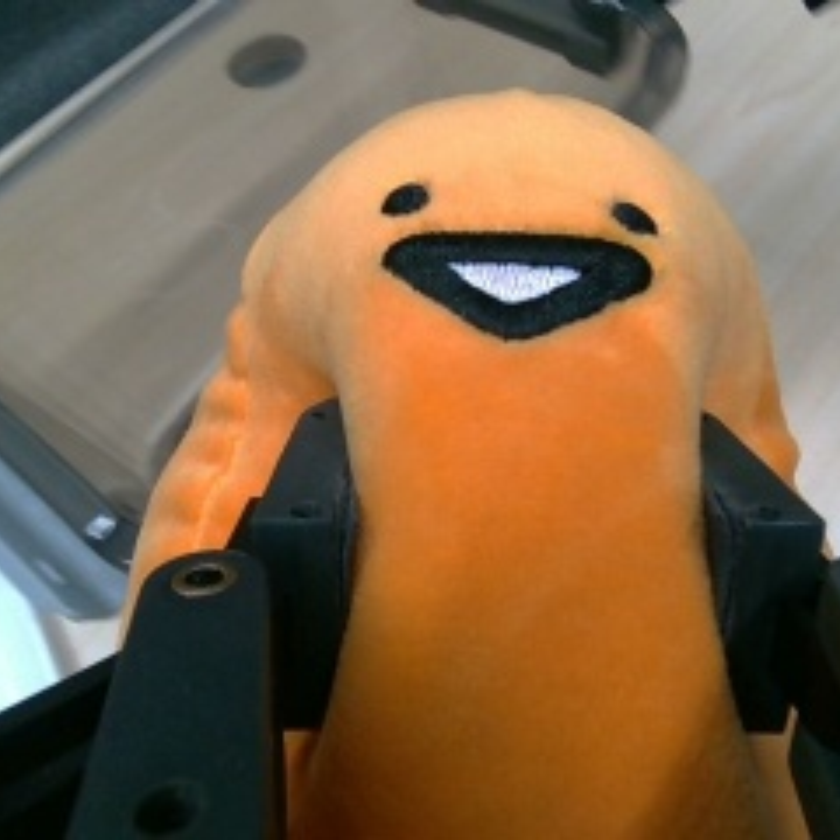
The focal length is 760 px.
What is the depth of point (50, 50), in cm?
158.5
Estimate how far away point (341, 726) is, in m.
0.076
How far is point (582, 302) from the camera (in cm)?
9.1
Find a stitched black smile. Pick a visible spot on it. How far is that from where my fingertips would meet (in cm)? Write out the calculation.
Where the fingertips would meet: pixel (502, 470), depth ≈ 11.4 cm
Stitched black smile: pixel (523, 285), depth ≈ 9.2 cm
Forward = object depth - fingertip depth = 9.2 - 11.4 = -2.2 cm
Right of the fingertips ≈ 0.1 cm
Down from the fingertips ≈ -2.4 cm
Distance = sqrt(forward^2 + right^2 + down^2) = sqrt((-2.2)^2 + 0.1^2 + (-2.4)^2) = 3.3 cm
